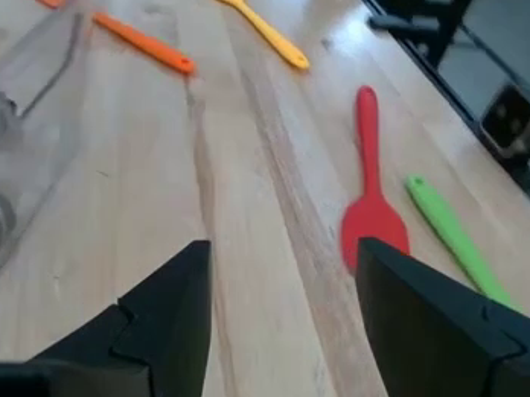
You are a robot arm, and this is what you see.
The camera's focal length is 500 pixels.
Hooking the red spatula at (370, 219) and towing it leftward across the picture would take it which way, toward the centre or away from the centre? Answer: toward the centre
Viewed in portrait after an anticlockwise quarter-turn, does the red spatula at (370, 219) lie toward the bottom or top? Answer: top
